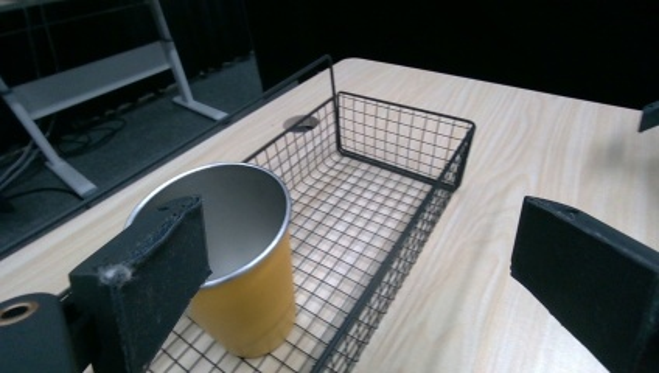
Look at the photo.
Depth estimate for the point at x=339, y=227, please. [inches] Approximately 12.5 in
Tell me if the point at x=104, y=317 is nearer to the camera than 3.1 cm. Nope
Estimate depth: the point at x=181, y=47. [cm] Approximately 218.4 cm
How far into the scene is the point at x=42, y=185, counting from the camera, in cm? Approximately 151.7 cm
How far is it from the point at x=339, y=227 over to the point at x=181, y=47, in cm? Approximately 230.9 cm
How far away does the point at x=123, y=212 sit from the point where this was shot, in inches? Approximately 14.1 in
